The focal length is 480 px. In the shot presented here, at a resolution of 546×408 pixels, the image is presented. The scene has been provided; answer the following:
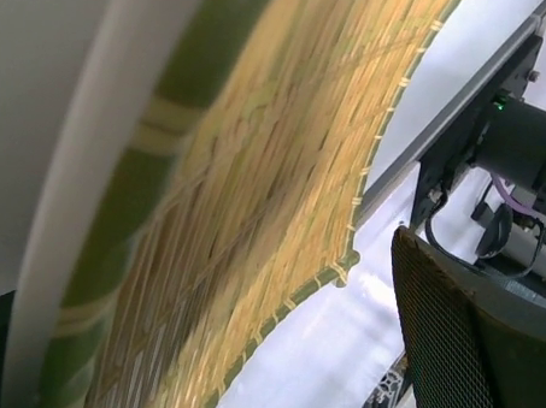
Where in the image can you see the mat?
(271, 126)

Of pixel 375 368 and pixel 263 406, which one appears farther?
pixel 375 368

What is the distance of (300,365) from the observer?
0.352 meters

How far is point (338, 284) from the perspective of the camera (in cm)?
30.4

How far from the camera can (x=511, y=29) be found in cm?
34.9

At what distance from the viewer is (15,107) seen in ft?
0.335

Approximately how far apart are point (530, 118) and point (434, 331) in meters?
0.307

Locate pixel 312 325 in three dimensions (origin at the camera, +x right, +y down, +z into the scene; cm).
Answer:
(2.7, 8.2, 32.6)

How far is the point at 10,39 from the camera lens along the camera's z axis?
0.308ft

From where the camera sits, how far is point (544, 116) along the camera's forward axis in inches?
13.71

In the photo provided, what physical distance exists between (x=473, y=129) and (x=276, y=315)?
22.2 centimetres

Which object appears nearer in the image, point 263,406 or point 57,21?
point 57,21

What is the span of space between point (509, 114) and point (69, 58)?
340 mm

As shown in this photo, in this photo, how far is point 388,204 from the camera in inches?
12.28

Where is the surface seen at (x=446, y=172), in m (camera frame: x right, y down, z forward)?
(0.137, -0.025, 0.367)

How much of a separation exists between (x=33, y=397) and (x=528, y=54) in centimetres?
42.2

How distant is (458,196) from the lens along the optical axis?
490mm

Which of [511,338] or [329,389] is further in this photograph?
[329,389]
